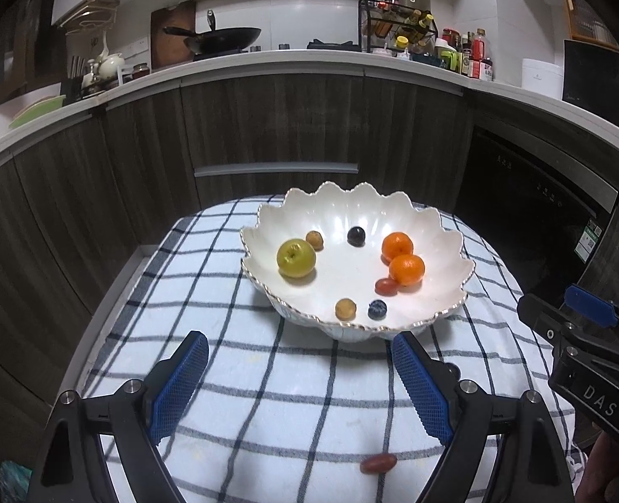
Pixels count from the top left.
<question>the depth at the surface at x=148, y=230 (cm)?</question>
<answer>99.8 cm</answer>
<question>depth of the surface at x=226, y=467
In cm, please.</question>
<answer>14.8 cm</answer>
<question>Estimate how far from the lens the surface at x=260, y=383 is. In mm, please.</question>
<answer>221 mm</answer>
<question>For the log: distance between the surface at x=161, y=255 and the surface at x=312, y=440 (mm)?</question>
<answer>337 mm</answer>
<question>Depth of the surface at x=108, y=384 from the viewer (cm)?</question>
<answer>18.8 cm</answer>
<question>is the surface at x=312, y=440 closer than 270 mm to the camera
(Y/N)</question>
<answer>Y</answer>
